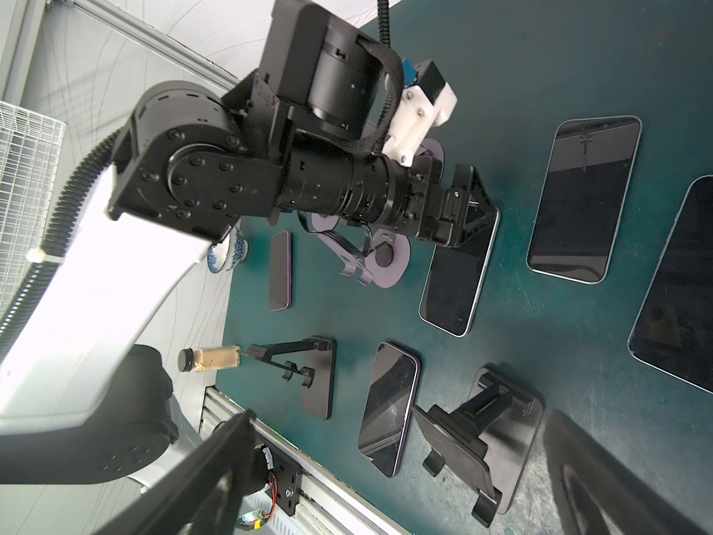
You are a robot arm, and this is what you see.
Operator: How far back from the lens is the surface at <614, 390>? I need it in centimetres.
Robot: Looks like 23.5 centimetres.
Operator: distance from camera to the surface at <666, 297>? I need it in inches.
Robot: I'd estimate 8.5 inches.
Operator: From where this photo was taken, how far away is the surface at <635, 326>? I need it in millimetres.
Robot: It's 229 millimetres away.
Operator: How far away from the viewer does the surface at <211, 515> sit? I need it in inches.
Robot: Around 3.4 inches.
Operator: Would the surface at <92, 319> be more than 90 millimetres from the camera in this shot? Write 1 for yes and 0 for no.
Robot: 1
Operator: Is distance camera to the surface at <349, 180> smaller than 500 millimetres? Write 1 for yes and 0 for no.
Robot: 1
